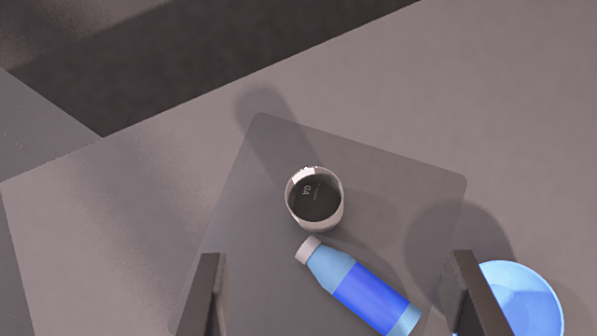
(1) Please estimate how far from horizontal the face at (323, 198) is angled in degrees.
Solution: approximately 0 degrees
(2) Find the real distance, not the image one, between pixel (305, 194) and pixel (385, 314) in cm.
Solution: approximately 15.4cm
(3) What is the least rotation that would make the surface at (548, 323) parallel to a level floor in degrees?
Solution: approximately 58 degrees
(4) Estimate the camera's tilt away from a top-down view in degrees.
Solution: approximately 17 degrees
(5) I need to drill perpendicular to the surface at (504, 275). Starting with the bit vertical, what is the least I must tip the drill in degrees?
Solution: approximately 50 degrees
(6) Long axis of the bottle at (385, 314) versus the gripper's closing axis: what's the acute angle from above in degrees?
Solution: approximately 39 degrees
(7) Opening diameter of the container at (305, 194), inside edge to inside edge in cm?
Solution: approximately 5.5cm
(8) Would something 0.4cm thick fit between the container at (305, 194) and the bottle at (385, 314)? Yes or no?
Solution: yes
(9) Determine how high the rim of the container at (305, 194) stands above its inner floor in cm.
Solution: approximately 5.8cm
